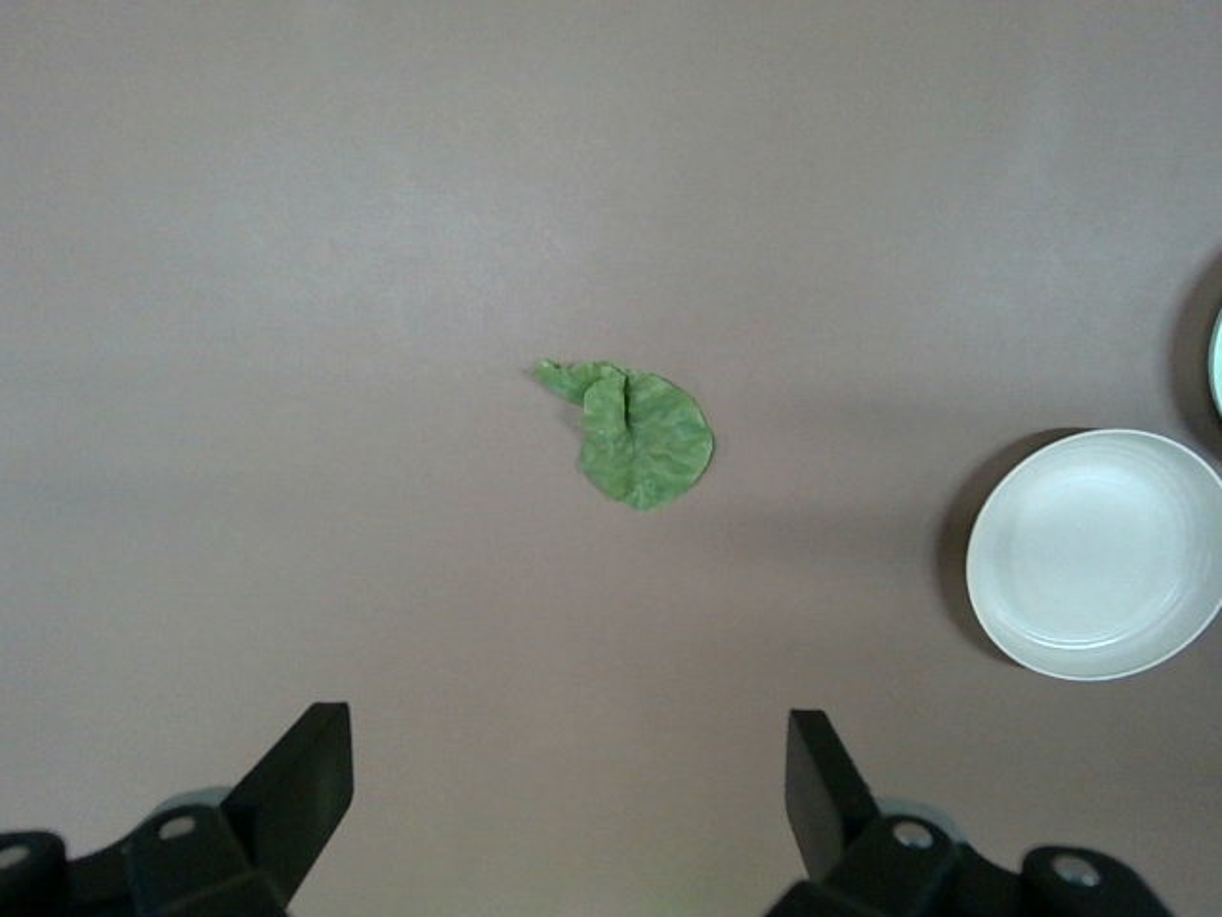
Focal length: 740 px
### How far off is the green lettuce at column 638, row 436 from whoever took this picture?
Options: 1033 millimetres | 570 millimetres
570 millimetres

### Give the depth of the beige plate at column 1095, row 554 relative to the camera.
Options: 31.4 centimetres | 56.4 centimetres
56.4 centimetres

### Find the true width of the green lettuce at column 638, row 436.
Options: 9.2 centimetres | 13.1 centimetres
9.2 centimetres

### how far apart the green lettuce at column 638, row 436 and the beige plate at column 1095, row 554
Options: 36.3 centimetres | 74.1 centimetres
36.3 centimetres

